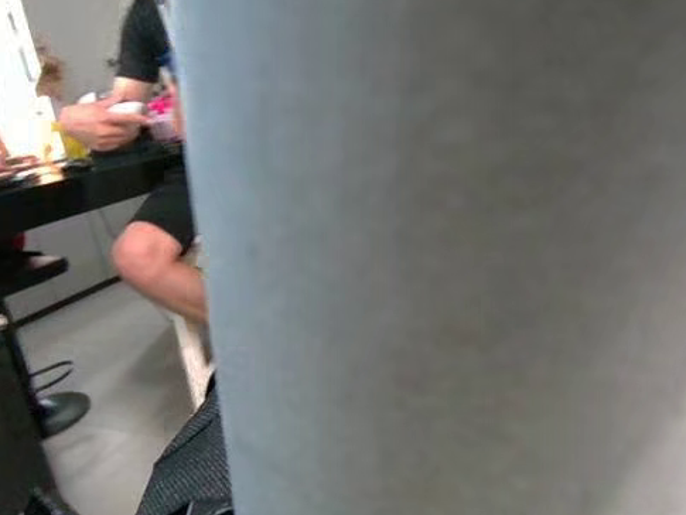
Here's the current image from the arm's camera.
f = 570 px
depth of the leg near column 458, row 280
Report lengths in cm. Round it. Approximately 5 cm
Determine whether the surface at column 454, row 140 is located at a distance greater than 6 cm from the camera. Nope
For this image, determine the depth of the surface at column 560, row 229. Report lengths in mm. Approximately 47 mm
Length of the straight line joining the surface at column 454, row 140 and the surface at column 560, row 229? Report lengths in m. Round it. Approximately 0.01 m
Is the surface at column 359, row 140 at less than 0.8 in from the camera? Nope
